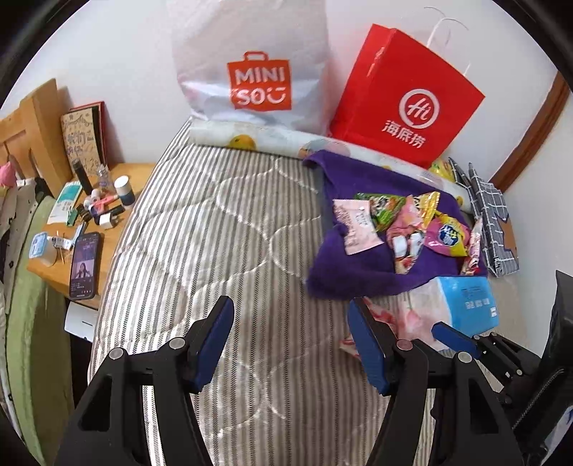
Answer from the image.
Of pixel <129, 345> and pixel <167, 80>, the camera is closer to pixel <129, 345>.
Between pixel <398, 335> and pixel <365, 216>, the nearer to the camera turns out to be pixel <398, 335>.
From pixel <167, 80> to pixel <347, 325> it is fifty-six centimetres.
